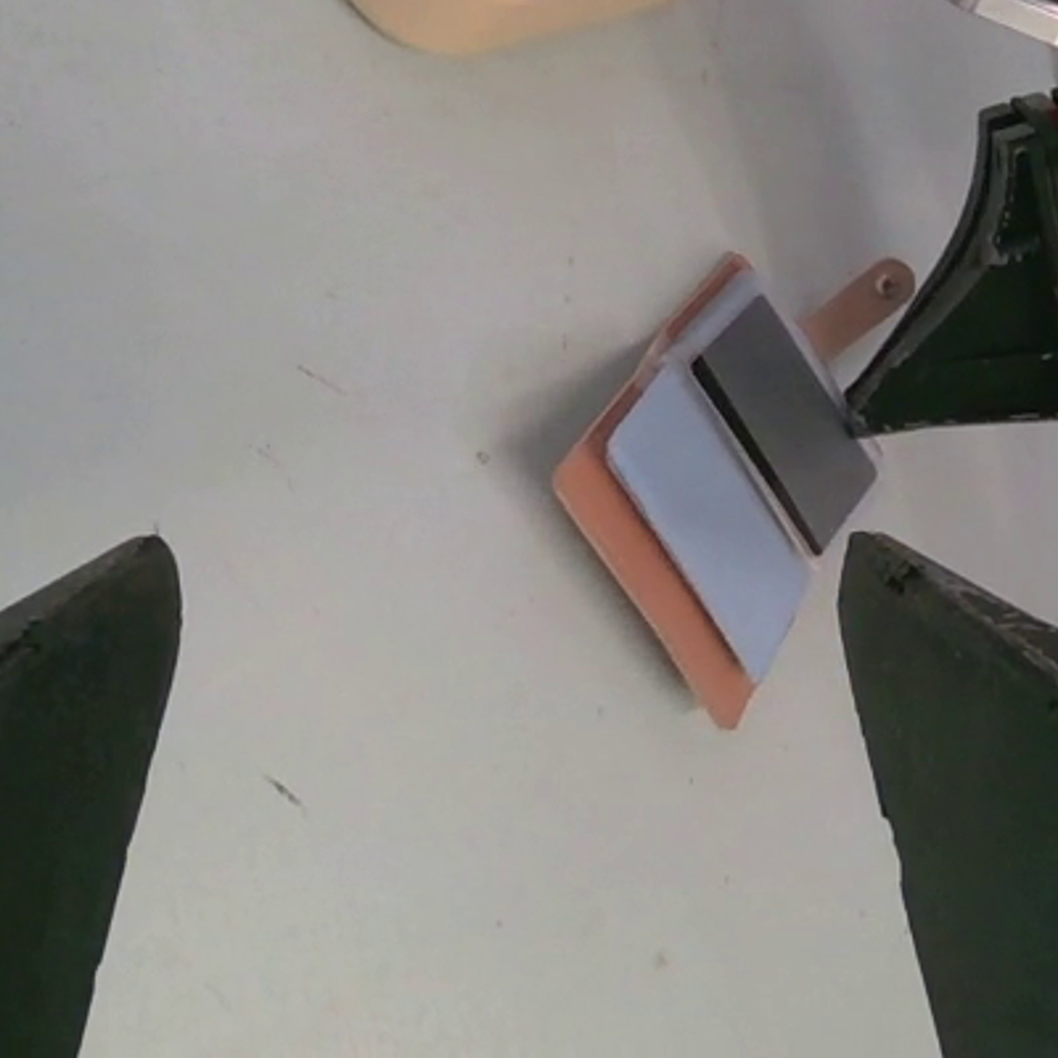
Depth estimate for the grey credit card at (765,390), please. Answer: 410 millimetres
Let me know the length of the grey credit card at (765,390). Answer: 81 millimetres
